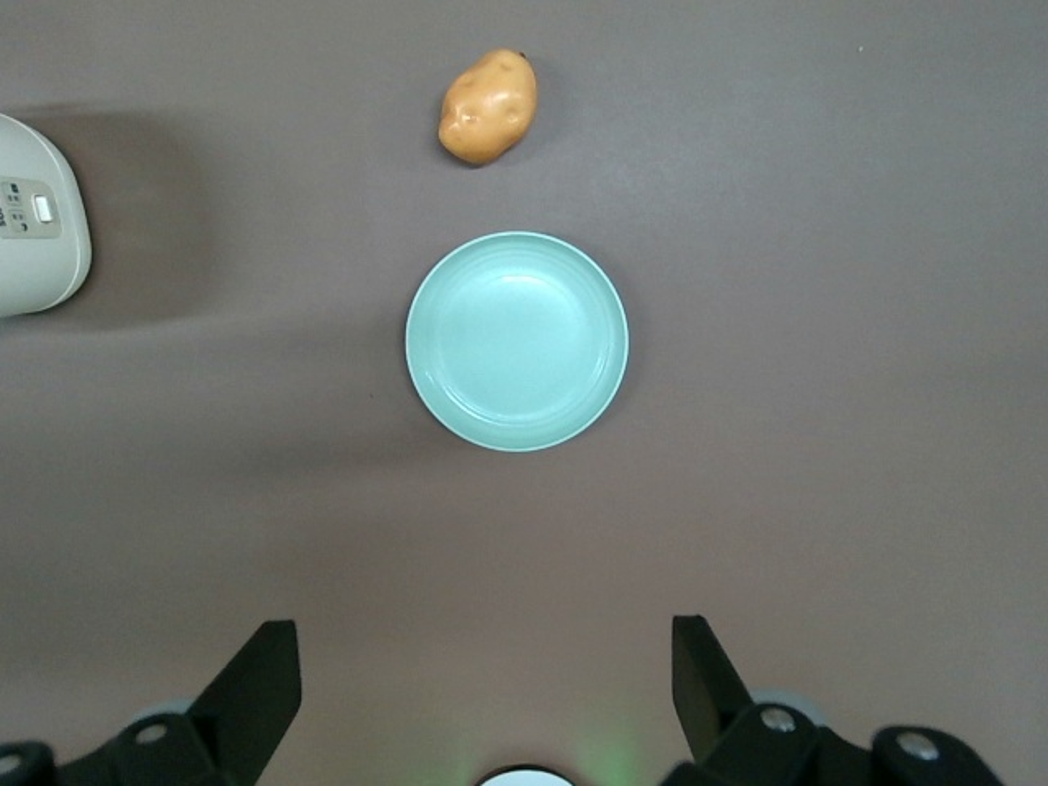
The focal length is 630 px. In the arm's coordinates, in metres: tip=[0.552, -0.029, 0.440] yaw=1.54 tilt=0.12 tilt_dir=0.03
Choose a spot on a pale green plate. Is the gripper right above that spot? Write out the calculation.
Pale green plate: at (518, 336)
Where the gripper would land: (517, 336)
Offset right in the image ≈ 0.001 m
Offset up in the image ≈ 0.000 m
Image right, in the arm's axes = (cos(yaw), sin(yaw)) = (cos(1.54), sin(1.54)) = (0.031, 1.000)
Image up, in the arm's axes = (-sin(yaw), cos(yaw)) = (-1.000, 0.031)
Move = offset right * image right + offset up * image up = 0.001 * (0.031, 1.000) + 0.000 * (-1.000, 0.031) = (0.000, 0.001) m
New position = tip + move = (0.552, -0.029) + (0.000, 0.001) = (0.552, -0.028) m
Length of the move = sqrt(0.000^2 + 0.001^2) = 0.001 m
Lined up (within 0.02 m)? 0.001 < 0.02, so yes
